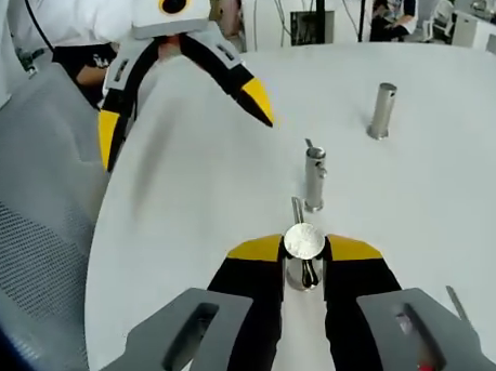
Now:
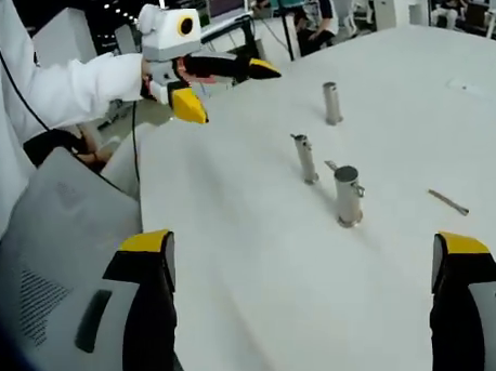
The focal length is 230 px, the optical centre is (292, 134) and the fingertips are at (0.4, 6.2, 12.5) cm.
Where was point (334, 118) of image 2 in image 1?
[378, 130]
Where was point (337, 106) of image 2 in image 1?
[387, 117]
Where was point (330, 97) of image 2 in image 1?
[384, 103]
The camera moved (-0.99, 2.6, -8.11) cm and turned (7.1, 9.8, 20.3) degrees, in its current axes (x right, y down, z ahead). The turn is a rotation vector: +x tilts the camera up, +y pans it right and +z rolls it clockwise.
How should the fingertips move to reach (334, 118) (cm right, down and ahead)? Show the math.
Same point in image 1: (378, 130)
Lens distortion: small
Corrected for the turn = (378, 130) rotated by (-7.1, -9.8, -20.3) degrees = (335, 136)
Disparity in y = 136 − 118 = 18 px
Pixels from centre = 136 − 134 = 2 px
Depth = (focal length × move down − pixels from centre × move ahead) / disparity = (230 × 2.6 − 2 × (-8.11)) / 18 = (598 − (-16.22)) / 18 = 614.22 / 18 = 34.1 cm
Right of the camera = (x − centre x) × depth / focal length = (334 − 292) × 34.1 / 230 = 6.2 cm
Down from the camera = (y − centre y) × depth / focal length = (118 − 134) × 34.1 / 230 = -2.4 cm
From the fingertips = (right, down, depth) − fingertips = (6.2, -2.4, 34.1) − (0.4, 6.2, 12.5) = (5.8, -8.6, 21.6) cm
Would the fingertips close on that exact spot? no
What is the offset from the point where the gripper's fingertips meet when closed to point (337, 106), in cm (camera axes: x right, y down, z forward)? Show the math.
Same point in image 1: (387, 117)
Lens distortion: too large to triangulate
Depth by eye ≈ 34.1 cm
Right of the camera ≈ 6.8 cm
Down from the camera ≈ -4.3 cm
From the fingertips = (right, down, depth) − fingertips = (6.8, -4.3, 34.1) − (0.4, 6.2, 12.5) = (6.4, -10.5, 21.6) cm
Would the fingertips close on that exact spot? no
